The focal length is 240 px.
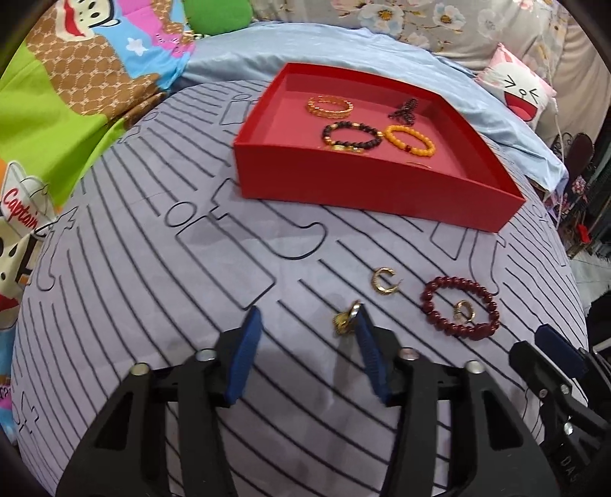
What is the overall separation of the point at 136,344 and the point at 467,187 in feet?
0.80

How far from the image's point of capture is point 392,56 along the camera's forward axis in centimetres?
50.1

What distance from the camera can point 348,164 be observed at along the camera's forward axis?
13.6cm

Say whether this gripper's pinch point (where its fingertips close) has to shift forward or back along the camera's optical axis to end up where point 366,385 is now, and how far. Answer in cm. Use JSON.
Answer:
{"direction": "back", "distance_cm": 2.0}

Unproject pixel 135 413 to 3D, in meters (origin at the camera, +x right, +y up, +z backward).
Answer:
(-0.050, -0.049, -0.042)

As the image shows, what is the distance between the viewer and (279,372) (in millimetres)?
112

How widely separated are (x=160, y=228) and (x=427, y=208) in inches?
8.04

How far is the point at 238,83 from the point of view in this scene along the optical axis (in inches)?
12.50

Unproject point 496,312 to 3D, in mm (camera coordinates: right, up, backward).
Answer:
(147, -49, -132)

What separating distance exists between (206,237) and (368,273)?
4.37 inches

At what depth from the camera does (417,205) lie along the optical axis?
16.1 cm

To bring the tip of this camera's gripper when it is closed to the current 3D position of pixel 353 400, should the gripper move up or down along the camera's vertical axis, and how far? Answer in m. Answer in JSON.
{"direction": "down", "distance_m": 0.047}

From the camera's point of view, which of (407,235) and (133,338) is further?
(407,235)

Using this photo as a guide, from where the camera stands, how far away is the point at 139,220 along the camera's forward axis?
153 millimetres

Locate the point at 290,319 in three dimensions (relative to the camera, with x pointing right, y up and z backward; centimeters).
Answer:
(-0.9, -4.0, -12.8)

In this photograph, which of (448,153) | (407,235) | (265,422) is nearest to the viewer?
(265,422)

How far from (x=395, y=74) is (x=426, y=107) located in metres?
0.14

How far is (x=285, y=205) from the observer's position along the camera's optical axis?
0.562 feet

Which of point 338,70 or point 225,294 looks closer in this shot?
point 225,294

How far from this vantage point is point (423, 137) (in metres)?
0.25

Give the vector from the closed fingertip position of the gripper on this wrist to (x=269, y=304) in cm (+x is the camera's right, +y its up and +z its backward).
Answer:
(-2.1, 0.2, -0.1)

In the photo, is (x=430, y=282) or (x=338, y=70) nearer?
(x=430, y=282)

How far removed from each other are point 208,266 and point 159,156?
0.15m

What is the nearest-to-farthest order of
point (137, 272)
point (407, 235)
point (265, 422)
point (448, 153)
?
point (265, 422) → point (137, 272) → point (407, 235) → point (448, 153)

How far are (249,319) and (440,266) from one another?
0.14 metres

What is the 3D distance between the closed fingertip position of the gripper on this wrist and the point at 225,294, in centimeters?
4.8

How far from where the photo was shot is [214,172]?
18.7cm
